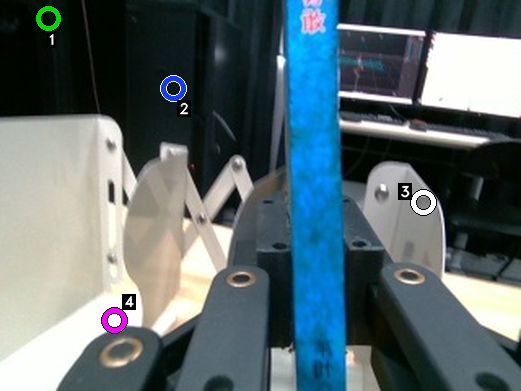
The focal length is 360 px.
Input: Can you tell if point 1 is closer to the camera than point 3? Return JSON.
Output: {"answer": false}
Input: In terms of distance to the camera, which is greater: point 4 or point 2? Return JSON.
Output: {"answer": "point 2"}
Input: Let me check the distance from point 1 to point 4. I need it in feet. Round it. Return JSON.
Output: {"answer_ft": 5}
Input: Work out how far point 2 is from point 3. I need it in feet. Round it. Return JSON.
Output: {"answer_ft": 5}
